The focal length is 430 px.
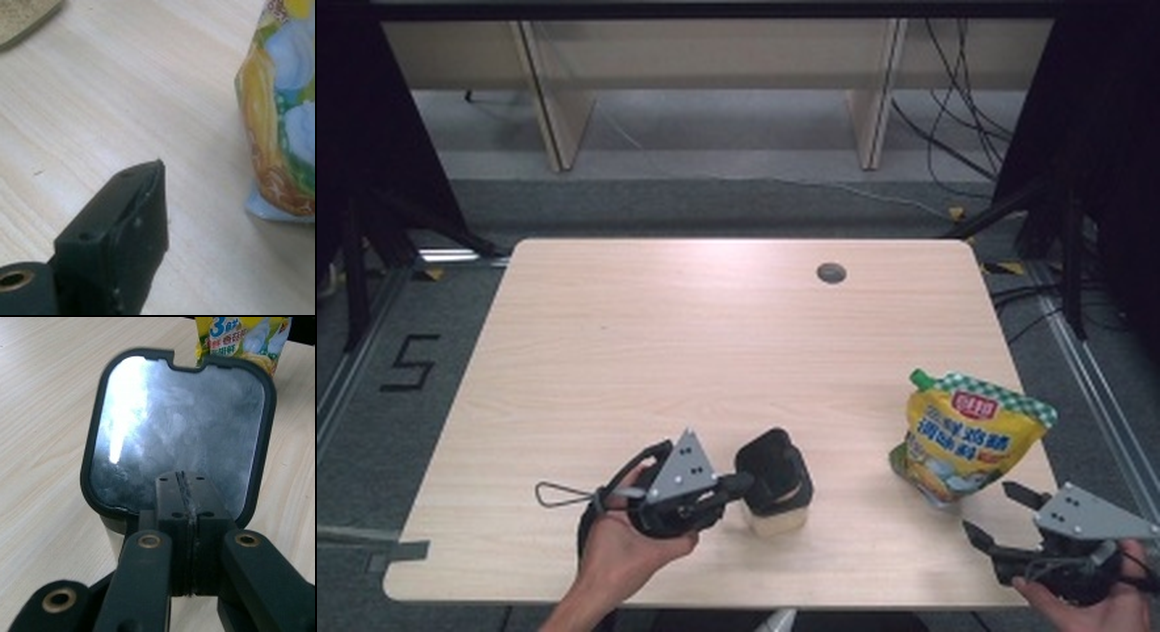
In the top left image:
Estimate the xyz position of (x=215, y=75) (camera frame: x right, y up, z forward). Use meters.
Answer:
(0.032, 0.045, 0.234)

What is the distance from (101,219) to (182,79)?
16.9 centimetres

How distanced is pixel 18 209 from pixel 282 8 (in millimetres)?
132

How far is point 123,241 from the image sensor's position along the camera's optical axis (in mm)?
74

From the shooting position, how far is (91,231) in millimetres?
72

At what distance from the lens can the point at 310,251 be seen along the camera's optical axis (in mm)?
168

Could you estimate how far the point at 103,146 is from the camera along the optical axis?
21.0cm

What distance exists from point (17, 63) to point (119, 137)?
76 millimetres

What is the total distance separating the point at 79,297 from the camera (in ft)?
0.234

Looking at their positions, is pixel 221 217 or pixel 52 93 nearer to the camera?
pixel 221 217

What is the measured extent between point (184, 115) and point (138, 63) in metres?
0.045

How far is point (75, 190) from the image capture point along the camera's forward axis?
0.197 meters

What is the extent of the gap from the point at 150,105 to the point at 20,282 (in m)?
0.162

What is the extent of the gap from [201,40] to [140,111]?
6.5 cm

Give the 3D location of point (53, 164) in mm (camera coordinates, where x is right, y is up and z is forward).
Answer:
(-44, -3, 206)

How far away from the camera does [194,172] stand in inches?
7.75

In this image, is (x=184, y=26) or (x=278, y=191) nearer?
(x=278, y=191)

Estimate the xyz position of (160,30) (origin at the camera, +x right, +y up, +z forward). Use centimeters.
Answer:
(0.3, 7.6, 26.1)

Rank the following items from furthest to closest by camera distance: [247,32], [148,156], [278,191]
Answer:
[247,32]
[148,156]
[278,191]

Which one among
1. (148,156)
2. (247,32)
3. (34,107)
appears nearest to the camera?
(148,156)

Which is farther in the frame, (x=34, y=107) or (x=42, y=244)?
(x=34, y=107)

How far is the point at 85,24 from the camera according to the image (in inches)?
10.51

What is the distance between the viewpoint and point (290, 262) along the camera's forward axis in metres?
0.166
